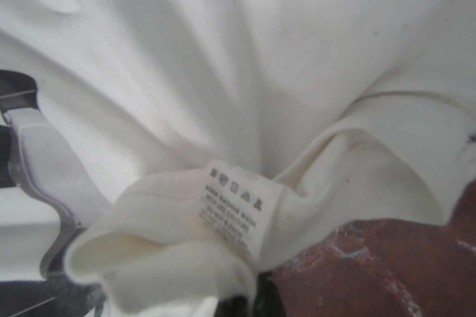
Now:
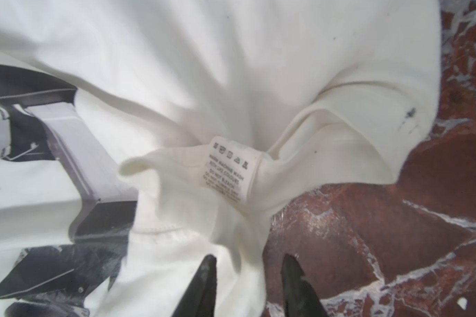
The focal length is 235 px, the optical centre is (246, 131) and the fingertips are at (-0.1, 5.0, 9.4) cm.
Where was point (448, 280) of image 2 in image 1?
out of view
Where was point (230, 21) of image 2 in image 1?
[237, 6]
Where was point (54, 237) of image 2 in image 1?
[25, 271]
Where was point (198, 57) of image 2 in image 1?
[197, 48]
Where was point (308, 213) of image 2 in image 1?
[336, 251]
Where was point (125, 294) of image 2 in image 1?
out of view
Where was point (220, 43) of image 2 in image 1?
[224, 32]
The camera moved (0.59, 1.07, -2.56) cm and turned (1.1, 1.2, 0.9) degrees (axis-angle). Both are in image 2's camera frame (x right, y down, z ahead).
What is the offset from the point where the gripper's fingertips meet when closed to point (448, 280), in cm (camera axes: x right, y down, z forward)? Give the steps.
In image 1: out of view, so can't triangulate
Estimated depth ≈ 14.0 cm
Right of the camera ≈ 12.1 cm
Down from the camera ≈ 8.3 cm
From the fingertips = (right, down, depth) - fingertips = (12.1, 8.3, 14.0) - (-0.1, 5.0, 9.4) = (12.2, 3.3, 4.6) cm
Between the fingers? no
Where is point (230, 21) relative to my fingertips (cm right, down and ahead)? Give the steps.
In image 1: (237, 6)
Lens distortion: small
With the camera's turn undone = (237, 6) rotated by (-1.1, -1.2, -0.9) degrees = (230, 12)
Shift in y = 12 - 21 = -9 px, too small to triangulate
Estimated depth ≈ 12.1 cm
Right of the camera ≈ -0.8 cm
Down from the camera ≈ -5.3 cm
From the fingertips = (right, down, depth) - fingertips = (-0.8, -5.3, 12.1) - (-0.1, 5.0, 9.4) = (-0.7, -10.3, 2.7) cm
Between the fingers? no
